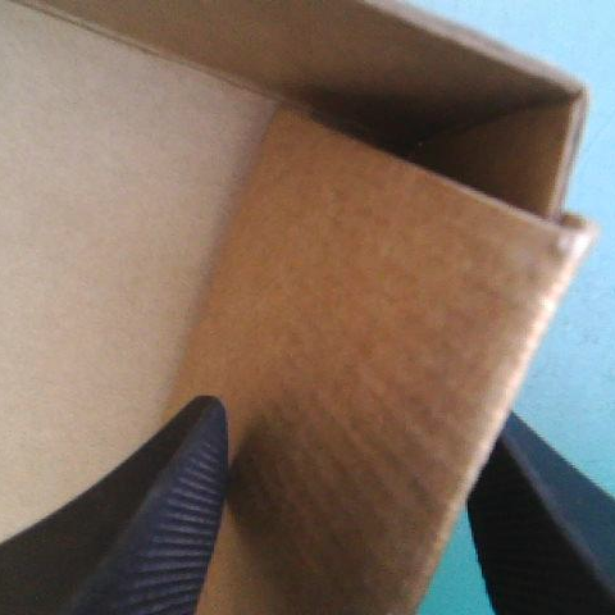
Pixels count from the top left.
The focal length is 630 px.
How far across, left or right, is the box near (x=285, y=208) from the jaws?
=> Left 0.6 inches.
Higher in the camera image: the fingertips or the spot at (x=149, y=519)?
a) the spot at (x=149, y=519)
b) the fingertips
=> b)
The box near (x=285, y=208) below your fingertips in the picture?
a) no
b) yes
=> a)
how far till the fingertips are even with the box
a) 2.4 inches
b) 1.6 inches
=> b)
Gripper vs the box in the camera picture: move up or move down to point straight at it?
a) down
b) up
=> b)
